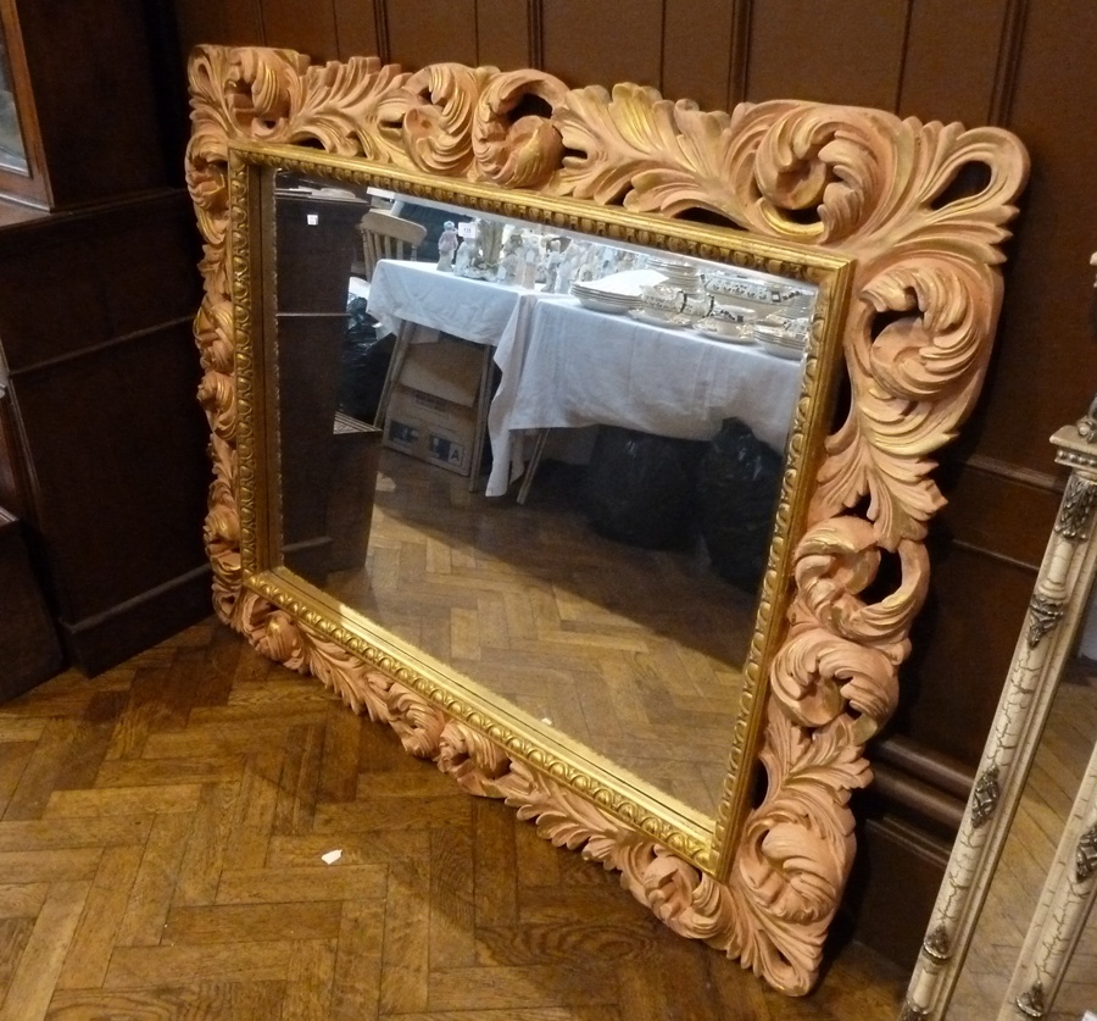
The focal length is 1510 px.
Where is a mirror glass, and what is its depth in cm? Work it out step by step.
Pixel: (539, 460)
Edge pixels: (280, 172), (739, 709)
Span in pixels = √((739 − 280)² + (709 − 172)²) = 706 px
Actual span ≈ 94.0 cm
Depth = focal length × actual span ÷ span in pixels = 1510 × 94.0 ÷ 706 = 201.0 cm
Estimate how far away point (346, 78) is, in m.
1.961
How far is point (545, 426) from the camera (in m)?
1.982
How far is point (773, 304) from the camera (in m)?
1.716
